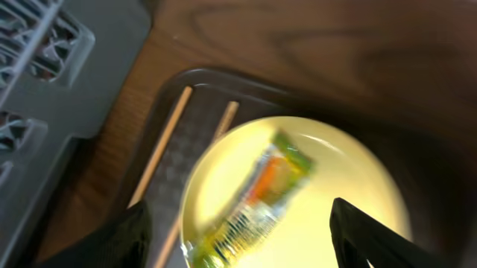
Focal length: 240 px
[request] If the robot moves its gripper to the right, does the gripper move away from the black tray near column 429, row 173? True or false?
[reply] false
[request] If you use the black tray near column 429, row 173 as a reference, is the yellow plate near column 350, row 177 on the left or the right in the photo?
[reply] left
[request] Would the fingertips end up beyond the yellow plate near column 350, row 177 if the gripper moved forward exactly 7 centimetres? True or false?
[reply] false
